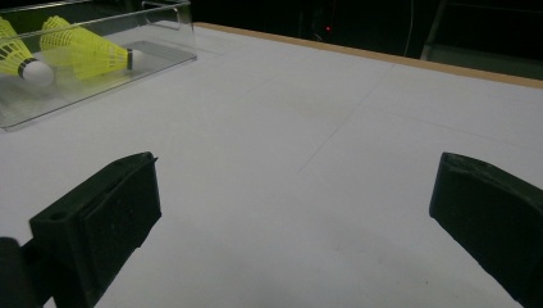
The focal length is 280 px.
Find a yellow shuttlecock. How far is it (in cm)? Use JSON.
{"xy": [74, 48], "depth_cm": 28.5}
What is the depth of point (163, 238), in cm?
17.3
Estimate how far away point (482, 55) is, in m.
1.31
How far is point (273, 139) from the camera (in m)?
0.26
